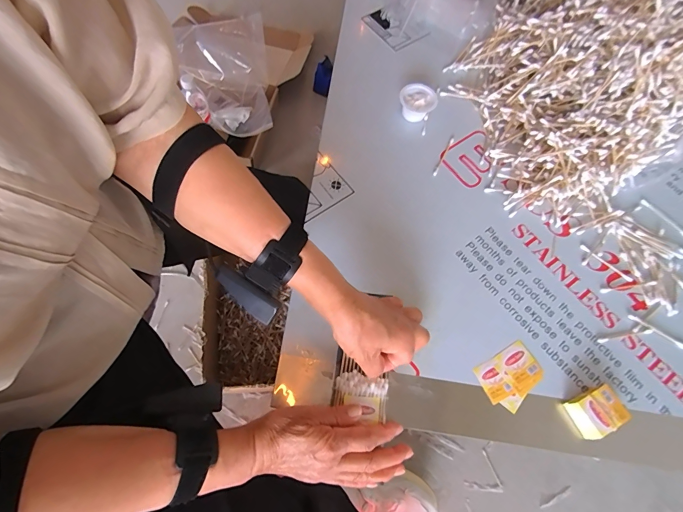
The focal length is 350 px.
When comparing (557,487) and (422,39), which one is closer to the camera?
(422,39)

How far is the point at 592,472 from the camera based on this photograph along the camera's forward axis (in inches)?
31.14

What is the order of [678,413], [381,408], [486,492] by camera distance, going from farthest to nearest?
[486,492] → [678,413] → [381,408]

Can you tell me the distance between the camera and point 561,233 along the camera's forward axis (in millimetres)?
499

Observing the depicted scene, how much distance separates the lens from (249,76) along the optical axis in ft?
3.380

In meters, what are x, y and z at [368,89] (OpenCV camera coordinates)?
(0.039, -0.257, 0.567)

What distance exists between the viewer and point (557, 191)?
488 mm

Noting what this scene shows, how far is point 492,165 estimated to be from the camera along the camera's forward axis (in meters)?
0.529

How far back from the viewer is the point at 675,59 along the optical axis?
451mm

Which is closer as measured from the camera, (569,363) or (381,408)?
(381,408)

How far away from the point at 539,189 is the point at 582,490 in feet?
2.351

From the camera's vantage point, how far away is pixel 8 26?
15.8cm

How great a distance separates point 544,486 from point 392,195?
751mm

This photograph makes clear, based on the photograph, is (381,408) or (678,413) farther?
(678,413)

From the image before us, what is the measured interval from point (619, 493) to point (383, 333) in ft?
2.774

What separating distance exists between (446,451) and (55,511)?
2.502 ft

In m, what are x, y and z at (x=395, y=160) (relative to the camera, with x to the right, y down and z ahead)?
(0.077, -0.137, 0.530)

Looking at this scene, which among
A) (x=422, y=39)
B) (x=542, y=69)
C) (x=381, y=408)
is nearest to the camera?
(x=381, y=408)

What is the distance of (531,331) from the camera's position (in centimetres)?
44.0

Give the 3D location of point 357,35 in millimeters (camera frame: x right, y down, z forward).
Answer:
(24, -363, 609)

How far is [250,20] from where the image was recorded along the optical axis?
108.9 cm

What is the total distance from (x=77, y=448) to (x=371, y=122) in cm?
51.9

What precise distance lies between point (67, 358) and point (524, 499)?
903 millimetres
